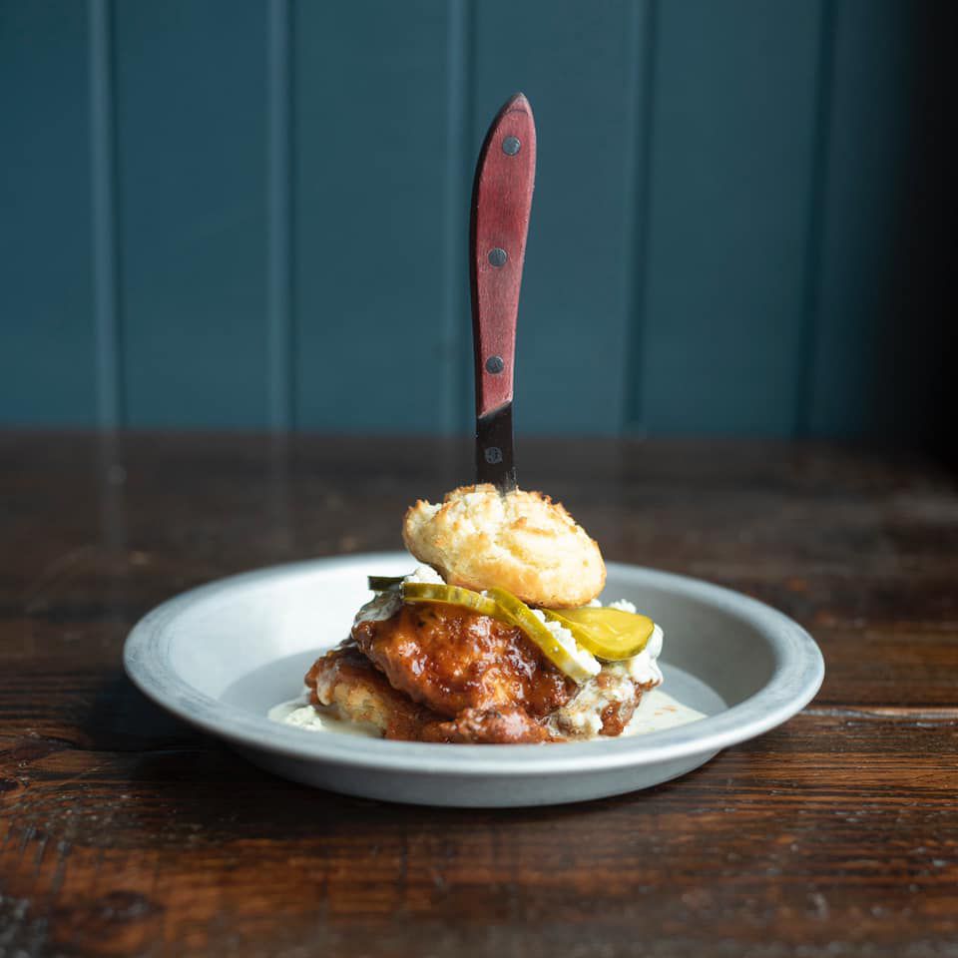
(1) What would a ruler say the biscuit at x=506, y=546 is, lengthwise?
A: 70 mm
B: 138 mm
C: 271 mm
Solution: A
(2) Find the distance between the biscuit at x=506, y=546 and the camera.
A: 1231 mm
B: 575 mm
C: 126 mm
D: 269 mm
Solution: B
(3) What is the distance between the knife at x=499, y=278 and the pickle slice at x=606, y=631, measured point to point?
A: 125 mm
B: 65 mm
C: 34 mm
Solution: A
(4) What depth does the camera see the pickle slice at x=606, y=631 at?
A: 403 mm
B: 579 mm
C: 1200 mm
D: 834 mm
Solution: B
